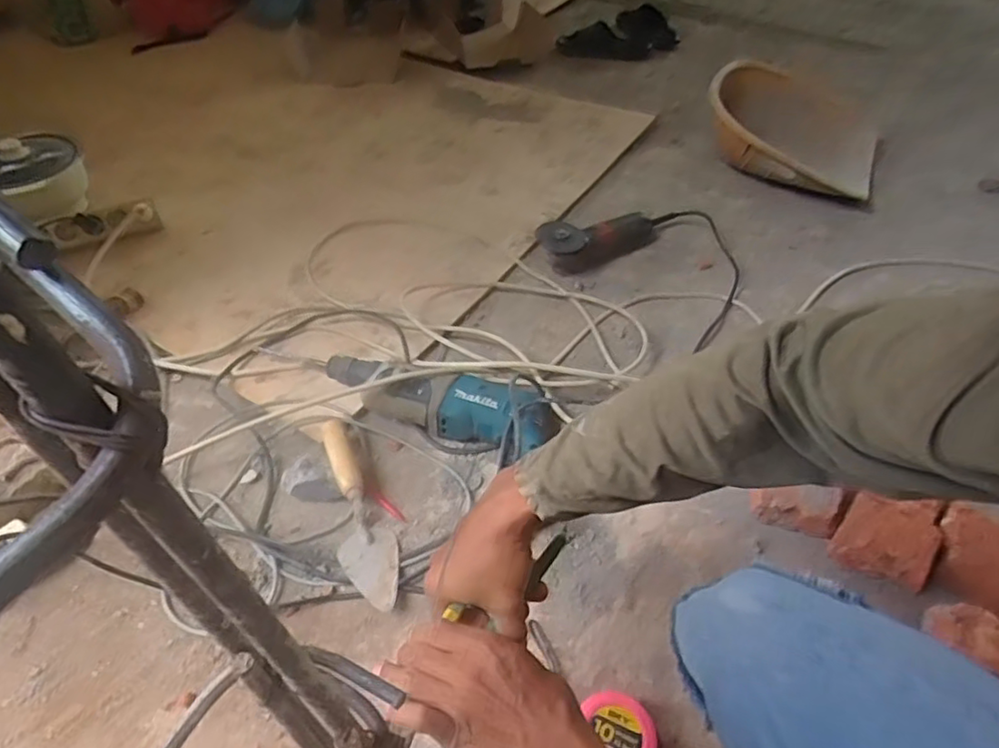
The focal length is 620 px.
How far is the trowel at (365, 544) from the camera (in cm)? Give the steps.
Opposite edges: (346, 425), (369, 604)
Real size ≈ 23.2 cm
Size in pixels = √((369 − 346)² + (604 − 425)²) = 180 px
Distance = focal length × real size / size in pixels = 620 × 23.2 / 180 = 79.9 cm
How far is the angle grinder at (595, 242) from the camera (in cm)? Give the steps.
Opposite edges: (536, 240), (654, 228)
Real size ≈ 22.9 cm
Size in pixels = √((654 − 536)² + (240 − 228)²) = 119 px
Distance = focal length × real size / size in pixels = 620 × 22.9 / 119 = 119.3 cm
